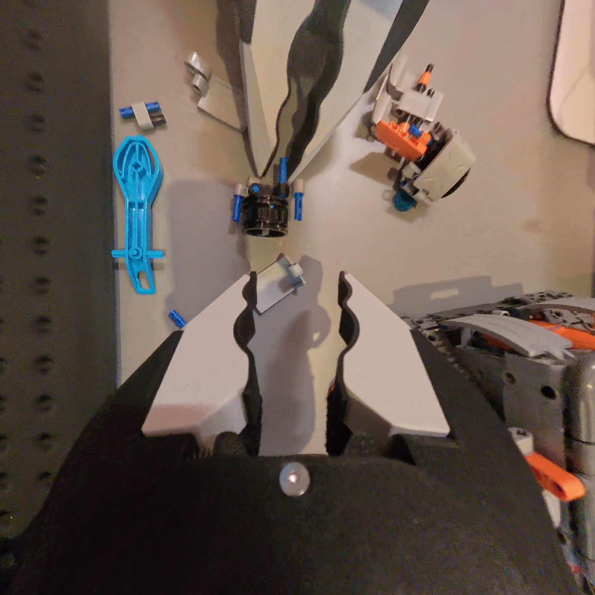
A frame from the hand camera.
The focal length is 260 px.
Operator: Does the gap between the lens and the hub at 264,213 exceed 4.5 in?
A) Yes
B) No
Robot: A
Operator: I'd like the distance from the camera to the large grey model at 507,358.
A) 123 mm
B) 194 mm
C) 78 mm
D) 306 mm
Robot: A
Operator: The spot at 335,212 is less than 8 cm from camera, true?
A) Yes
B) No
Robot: B
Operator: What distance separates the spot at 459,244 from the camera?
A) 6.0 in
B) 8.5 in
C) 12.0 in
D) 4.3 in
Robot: B
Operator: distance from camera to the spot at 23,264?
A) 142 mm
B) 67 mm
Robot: A
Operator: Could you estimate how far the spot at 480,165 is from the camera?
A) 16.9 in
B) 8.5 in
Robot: B
